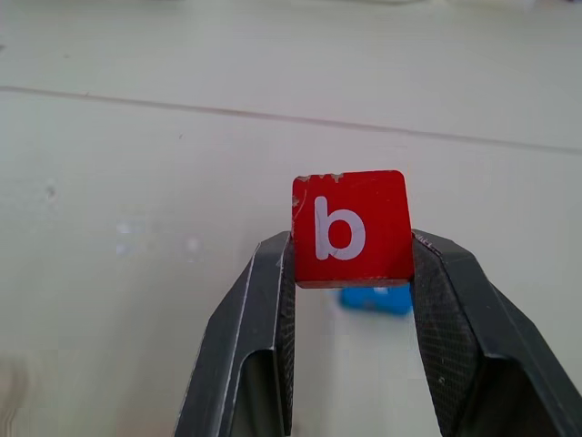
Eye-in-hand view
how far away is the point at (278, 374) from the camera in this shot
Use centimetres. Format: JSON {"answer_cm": 6.2}
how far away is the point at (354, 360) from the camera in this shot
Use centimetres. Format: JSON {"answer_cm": 12.4}
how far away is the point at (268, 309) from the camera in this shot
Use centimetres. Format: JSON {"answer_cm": 6.6}
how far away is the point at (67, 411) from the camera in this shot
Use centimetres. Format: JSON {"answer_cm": 12.4}
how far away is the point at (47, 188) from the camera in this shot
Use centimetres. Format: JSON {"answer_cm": 18.4}
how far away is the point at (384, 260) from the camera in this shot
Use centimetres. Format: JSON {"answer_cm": 9.4}
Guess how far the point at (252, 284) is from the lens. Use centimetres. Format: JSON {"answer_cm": 7.2}
